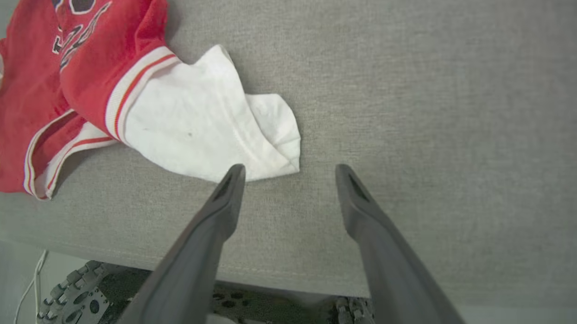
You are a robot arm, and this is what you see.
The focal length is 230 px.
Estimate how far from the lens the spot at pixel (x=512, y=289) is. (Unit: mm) 129 millimeters, roughly.
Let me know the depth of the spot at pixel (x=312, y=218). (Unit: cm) It's roughly 15.4 centimeters from the lens.
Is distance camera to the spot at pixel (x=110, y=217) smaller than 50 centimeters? yes
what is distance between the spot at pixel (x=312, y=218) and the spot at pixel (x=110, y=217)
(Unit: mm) About 178 millimeters, straight-line.
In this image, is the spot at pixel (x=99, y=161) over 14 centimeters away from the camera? yes
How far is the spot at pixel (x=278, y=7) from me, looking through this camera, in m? Estimated at 0.167 meters.
